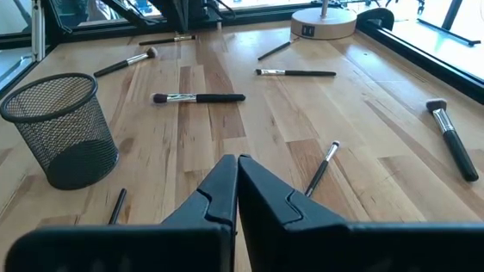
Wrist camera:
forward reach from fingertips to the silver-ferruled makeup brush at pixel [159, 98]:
32 centimetres
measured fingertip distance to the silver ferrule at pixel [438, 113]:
36 centimetres
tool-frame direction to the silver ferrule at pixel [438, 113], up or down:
Down
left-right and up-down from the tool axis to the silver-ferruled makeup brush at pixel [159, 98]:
Left 10 centimetres, then down 7 centimetres
